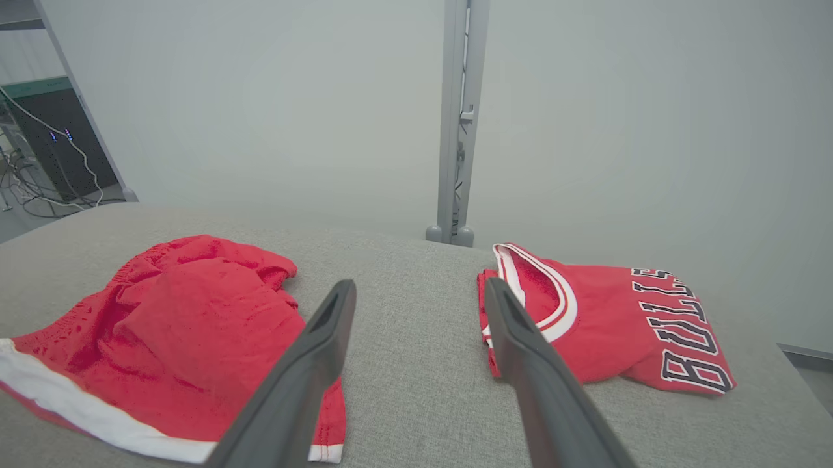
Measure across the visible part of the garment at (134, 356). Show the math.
Real span ≈ 19.5 cm
Edges: (79, 431), (222, 239)
Span in pixels = √((222 - 79)² + (431 - 239)²) = 239 px
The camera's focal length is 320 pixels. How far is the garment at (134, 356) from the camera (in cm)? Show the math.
Distance = focal length × real span / span in pixels = 320 × 19.5 / 239 = 26.1 cm
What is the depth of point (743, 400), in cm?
24.7
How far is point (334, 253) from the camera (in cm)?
41.7
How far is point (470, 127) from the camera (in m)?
0.628
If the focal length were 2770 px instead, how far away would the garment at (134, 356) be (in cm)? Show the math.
Distance = focal length × real span / span in pixels = 2770 × 19.5 / 239 = 226.0 cm
